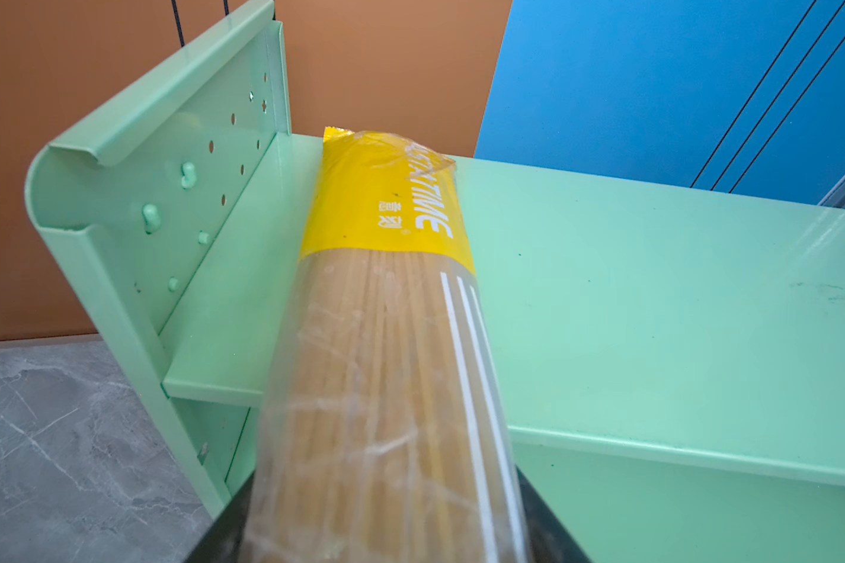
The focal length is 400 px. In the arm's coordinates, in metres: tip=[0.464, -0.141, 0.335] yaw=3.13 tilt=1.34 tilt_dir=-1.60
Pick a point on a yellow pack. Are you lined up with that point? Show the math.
Yellow pack: pixel (385, 205)
Going straight down, the gripper lands at: (366, 548)
Gap right in the image ~ 0.001 m
Gap up in the image ~ 0.110 m
Image right, in the arm's axes = (cos(yaw), sin(yaw)) = (cos(3.13), sin(3.13)) = (-1.000, 0.012)
Image up, in the arm's axes = (-sin(yaw), cos(yaw)) = (-0.012, -1.000)
Move = gap right * image right + gap up * image up = 0.001 * (-1.000, 0.012) + 0.110 * (-0.012, -1.000) = (-0.002, -0.110) m
New position = tip + move = (0.464, -0.141) + (-0.002, -0.110) = (0.462, -0.251) m
Length of the move = sqrt((-0.002)**2 + (-0.110)**2) = 0.110 m
Lined up (within 0.02 m)? 0.110 >= 0.02, so no
